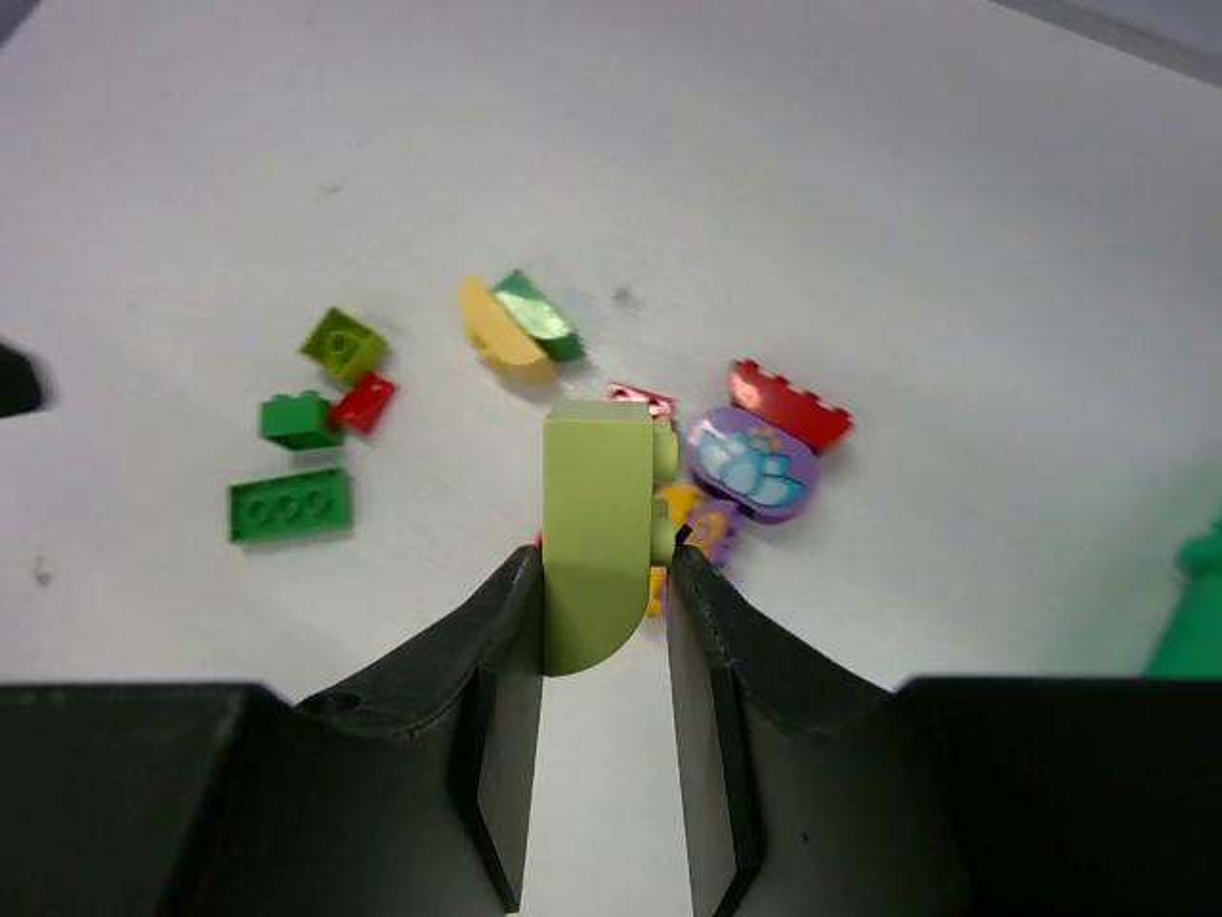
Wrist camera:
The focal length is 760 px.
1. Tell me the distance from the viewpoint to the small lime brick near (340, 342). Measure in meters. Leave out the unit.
0.403
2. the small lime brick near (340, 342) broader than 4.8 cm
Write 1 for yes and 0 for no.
0
